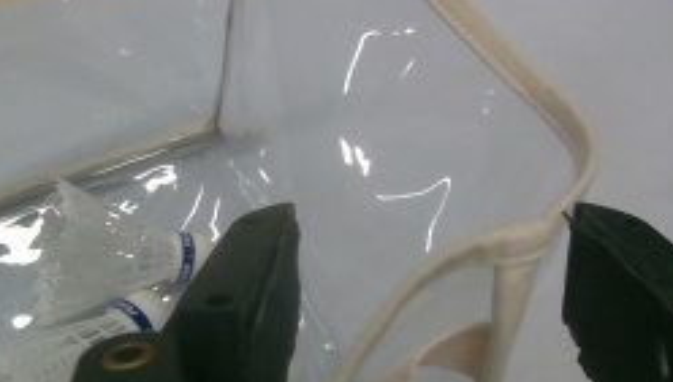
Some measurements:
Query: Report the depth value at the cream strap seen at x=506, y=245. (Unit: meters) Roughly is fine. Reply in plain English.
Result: The cream strap seen at x=506, y=245 appears at a camera distance of 0.14 meters.
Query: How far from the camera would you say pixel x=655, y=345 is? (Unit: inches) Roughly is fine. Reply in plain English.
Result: The camera sees pixel x=655, y=345 at a depth of 3 inches.
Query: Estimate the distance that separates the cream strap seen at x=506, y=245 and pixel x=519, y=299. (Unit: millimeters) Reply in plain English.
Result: The direct distance between the cream strap seen at x=506, y=245 and pixel x=519, y=299 works out to 18 millimeters.
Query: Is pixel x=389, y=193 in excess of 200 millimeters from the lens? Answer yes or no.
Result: yes
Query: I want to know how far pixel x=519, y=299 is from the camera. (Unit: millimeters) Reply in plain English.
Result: Along the camera's viewing axis, pixel x=519, y=299 is 145 millimeters out.
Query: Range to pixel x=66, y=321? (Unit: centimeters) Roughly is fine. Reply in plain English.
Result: The z-distance from the camera to pixel x=66, y=321 is 28 centimeters.
